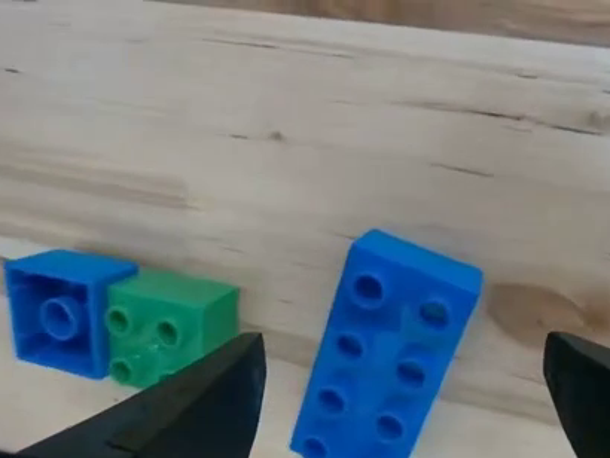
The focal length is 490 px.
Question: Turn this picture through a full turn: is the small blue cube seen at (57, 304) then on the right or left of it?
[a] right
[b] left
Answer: b

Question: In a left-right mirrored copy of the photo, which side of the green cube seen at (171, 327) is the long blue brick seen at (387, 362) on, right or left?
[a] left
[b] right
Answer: a

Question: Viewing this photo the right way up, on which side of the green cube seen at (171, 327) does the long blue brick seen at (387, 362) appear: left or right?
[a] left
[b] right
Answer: b

